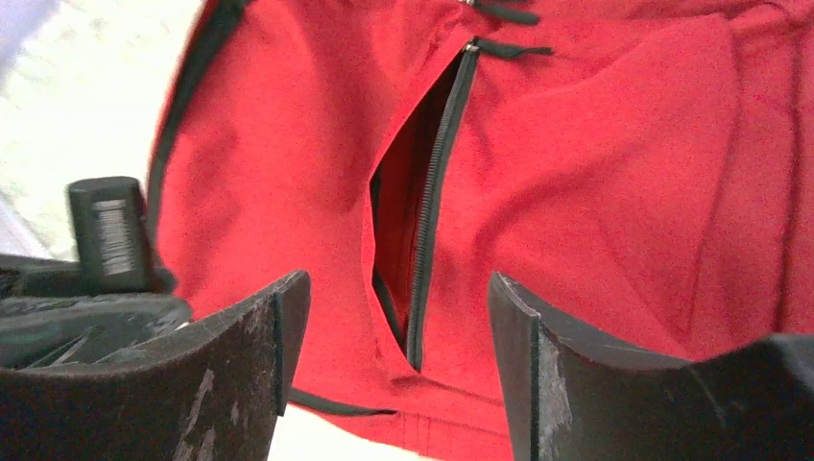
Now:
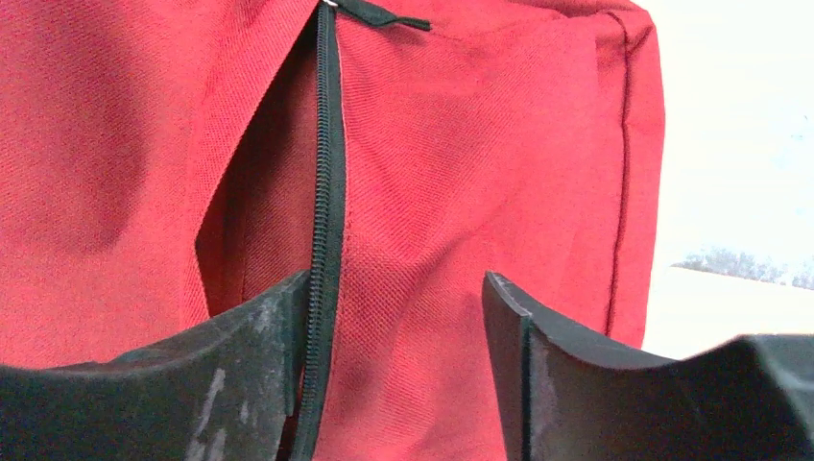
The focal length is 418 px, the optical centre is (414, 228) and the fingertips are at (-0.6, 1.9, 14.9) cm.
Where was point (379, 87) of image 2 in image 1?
[505, 100]
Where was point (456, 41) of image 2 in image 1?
[580, 56]
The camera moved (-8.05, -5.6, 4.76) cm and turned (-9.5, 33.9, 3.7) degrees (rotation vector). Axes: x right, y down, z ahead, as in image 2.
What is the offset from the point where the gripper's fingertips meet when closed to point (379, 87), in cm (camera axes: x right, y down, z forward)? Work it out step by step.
Match in image 1: (505, 100)
Lens distortion: small
Without the rotation = (505, 100) rotated by (9.5, -33.9, -3.7) degrees = (233, 9)
Parallax in x = 233 − 379 = -146 px
Pixels from centre = 233 − 414 = -181 px
Depth = (focal length × move right − pixels from centre × move ahead) / parallax = (418 × (-8.05) − (-181) × 4.76) / (-146) = (-3364.9 − (-861.56)) / (-146) = -2503.34 / (-146) = 17.1 cm
Right of the camera = (x − centre x) × depth / focal length = (379 − 414) × 17.1 / 418 = -1.4 cm
Down from the camera = (y − centre y) × depth / focal length = (87 − 228) × 17.1 / 418 = -5.8 cm
Offset = (right, down, depth) − fingertips = (-1.4, -5.8, 17.1) − (-0.6, 1.9, 14.9) = (-0.8, -7.7, 2.2) cm
Between the fingers? no
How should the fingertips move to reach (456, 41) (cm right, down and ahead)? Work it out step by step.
Match in image 1: (580, 56)
Lens distortion: small
Without the rotation = (580, 56) rotated by (9.5, -33.9, -3.7) degrees = (312, -26)
Parallax in x = 312 − 456 = -144 px
Pixels from centre = 312 − 414 = -102 px
Depth = (focal length × move right − pixels from centre × move ahead) / parallax = (418 × (-8.05) − (-102) × 4.76) / (-144) = (-3364.9 − (-485.52)) / (-144) = -2879.38 / (-144) = 20.0 cm
Right of the camera = (x − centre x) × depth / focal length = (456 − 414) × 20.0 / 418 = 2.0 cm
Down from the camera = (y − centre y) × depth / focal length = (41 − 228) × 20.0 / 418 = -8.9 cm
Offset = (right, down, depth) − fingertips = (2.0, -8.9, 20.0) − (-0.6, 1.9, 14.9) = (2.6, -10.8, 5.1) cm
Between the fingers? no
